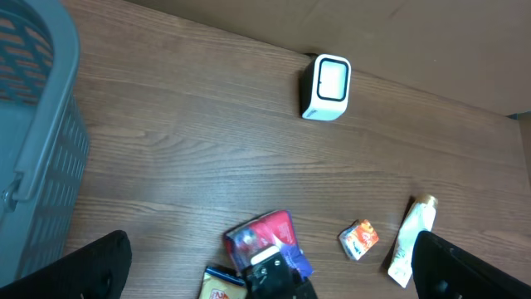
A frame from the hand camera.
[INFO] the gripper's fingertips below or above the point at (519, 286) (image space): above
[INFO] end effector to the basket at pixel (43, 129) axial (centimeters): 11.7
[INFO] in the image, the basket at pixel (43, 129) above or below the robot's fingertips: above
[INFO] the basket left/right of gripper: left
